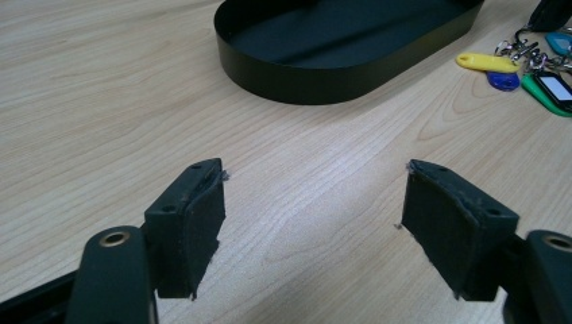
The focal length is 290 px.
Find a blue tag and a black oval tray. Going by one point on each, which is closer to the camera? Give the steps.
Blue tag: pixel (505, 81), depth ≈ 23.8 cm
Black oval tray: pixel (310, 51), depth ≈ 26.5 cm
Comparison: 23.8 < 26.5
Closer to the camera: blue tag
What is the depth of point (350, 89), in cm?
21.6
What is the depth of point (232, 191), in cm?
17.0
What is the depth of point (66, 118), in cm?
20.6
